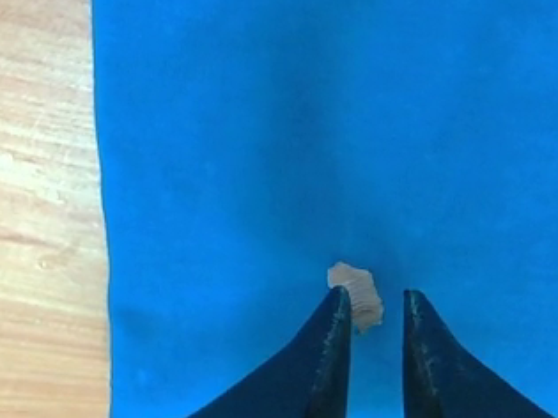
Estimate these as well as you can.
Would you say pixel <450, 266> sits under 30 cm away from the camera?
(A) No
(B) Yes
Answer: B
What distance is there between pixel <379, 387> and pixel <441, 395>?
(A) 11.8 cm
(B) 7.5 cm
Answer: B
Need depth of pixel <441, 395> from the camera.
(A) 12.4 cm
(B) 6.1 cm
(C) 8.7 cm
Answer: C
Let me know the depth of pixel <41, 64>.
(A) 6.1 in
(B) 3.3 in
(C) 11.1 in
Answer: A
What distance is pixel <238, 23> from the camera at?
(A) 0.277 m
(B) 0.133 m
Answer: B
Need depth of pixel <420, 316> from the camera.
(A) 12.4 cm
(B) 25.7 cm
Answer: A
